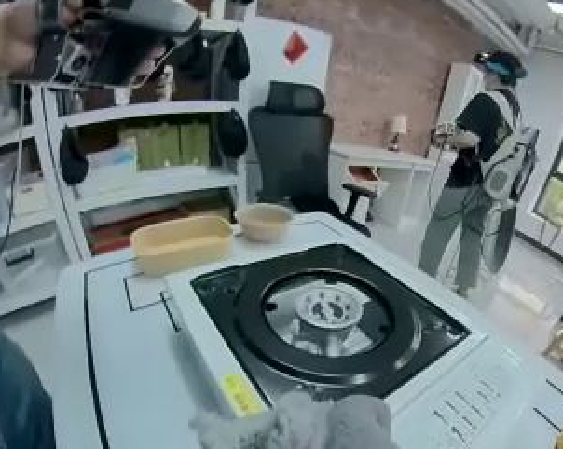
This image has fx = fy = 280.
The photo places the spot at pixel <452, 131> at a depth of 1.47m.
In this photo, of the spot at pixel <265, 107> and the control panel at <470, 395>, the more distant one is the spot at pixel <265, 107>.
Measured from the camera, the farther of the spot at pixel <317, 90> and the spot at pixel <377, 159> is the spot at pixel <377, 159>.
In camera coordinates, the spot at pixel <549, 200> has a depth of 3.25m.
